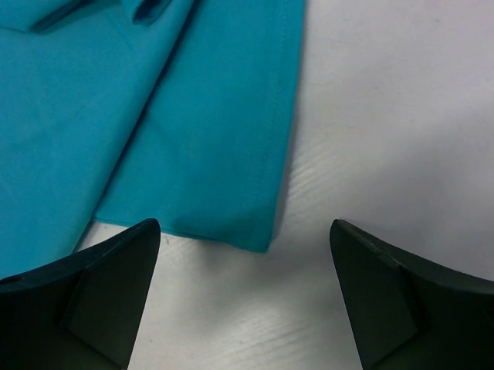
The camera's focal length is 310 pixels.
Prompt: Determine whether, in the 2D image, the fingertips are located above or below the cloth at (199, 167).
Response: The fingertips appear below the cloth at (199, 167) in the 2D image.

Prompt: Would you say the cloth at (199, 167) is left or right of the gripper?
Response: I'm going with left.

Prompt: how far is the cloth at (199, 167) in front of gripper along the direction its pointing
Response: 1.3 inches.

